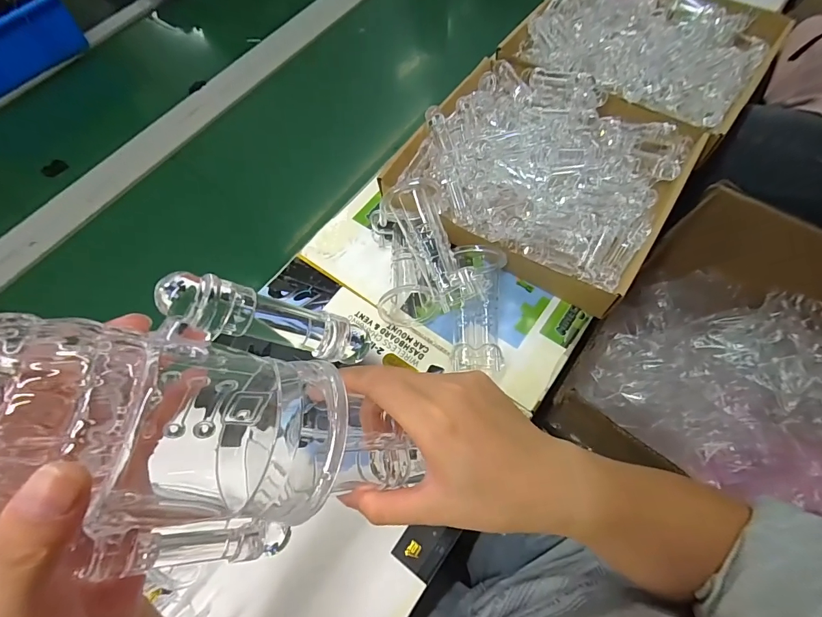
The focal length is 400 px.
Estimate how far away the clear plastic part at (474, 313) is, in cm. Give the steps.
Edges: (479, 245), (477, 370)
Actual span ≈ 13.4 cm
Apparent span = sqrt((479 - 477)^2 + (370 - 245)^2) = 125 px
Depth = focal length * actual span / apparent span = 400 * 13.4 / 125 = 42.9 cm
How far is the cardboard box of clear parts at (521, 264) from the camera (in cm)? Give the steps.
Edges: (415, 131), (648, 254)
Actual span ≈ 32.4 cm
Apparent span = sqrt((648 - 415)^2 + (254 - 131)^2) = 263 px
Depth = focal length * actual span / apparent span = 400 * 32.4 / 263 = 49.3 cm
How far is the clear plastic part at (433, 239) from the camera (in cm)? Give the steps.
Edges: (399, 182), (460, 307)
Actual span ≈ 15.1 cm
Apparent span = sqrt((460 - 399)^2 + (307 - 182)^2) = 139 px
Depth = focal length * actual span / apparent span = 400 * 15.1 / 139 = 43.5 cm
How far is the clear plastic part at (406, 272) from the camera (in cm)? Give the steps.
Edges: (370, 214), (428, 322)
Actual span ≈ 13.9 cm
Apparent span = sqrt((428 - 370)^2 + (322 - 214)^2) = 123 px
Depth = focal length * actual span / apparent span = 400 * 13.9 / 123 = 45.2 cm
